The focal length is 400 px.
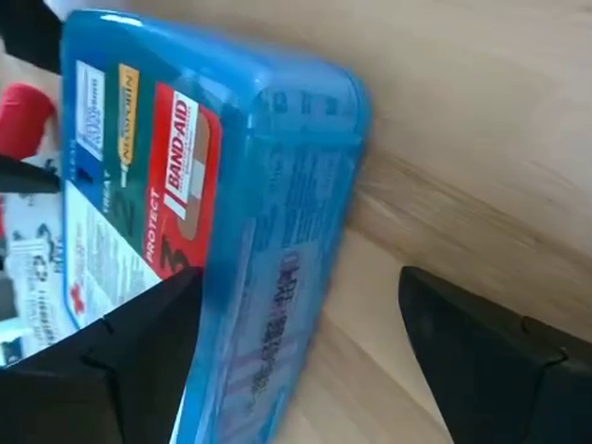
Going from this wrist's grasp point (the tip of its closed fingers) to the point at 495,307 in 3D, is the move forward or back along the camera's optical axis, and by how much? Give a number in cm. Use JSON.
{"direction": "back", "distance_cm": 2.8}

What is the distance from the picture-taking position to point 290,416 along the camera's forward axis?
15.7 cm

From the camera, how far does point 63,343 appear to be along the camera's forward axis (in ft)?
0.21

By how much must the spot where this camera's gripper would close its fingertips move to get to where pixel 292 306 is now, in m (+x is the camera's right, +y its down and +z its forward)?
(-0.006, 0.007, 0.010)

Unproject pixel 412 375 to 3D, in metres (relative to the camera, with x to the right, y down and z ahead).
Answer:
(0.033, 0.044, 0.117)

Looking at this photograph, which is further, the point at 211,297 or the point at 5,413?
the point at 211,297

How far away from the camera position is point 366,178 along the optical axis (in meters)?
0.12

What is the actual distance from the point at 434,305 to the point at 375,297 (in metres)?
0.03

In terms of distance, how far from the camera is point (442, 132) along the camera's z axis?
0.331 feet

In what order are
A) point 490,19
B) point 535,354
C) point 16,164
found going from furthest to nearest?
point 16,164 > point 490,19 > point 535,354

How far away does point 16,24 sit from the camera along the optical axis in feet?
0.66

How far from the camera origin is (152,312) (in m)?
0.07

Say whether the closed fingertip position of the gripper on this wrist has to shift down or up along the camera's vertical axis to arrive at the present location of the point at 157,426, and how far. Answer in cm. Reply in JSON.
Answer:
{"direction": "down", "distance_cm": 2.0}

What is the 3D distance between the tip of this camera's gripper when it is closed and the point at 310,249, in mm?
11

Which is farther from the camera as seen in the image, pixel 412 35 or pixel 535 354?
pixel 412 35

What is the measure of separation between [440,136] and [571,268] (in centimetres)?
4.1

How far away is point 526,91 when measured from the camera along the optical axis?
8.7 centimetres

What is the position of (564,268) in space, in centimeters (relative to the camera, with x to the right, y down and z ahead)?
(5.7, 1.0, 8.7)

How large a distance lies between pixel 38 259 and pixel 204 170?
8.21 inches

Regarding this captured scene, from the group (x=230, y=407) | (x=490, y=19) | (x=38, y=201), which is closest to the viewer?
(x=490, y=19)

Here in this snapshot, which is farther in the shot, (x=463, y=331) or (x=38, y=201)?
(x=38, y=201)

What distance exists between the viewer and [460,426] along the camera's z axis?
0.08m

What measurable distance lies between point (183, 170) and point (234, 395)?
2.64 inches

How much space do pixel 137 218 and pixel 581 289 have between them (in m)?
0.12

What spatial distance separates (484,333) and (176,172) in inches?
3.23

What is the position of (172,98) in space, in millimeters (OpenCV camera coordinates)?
(-33, -33, 105)

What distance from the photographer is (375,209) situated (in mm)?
117
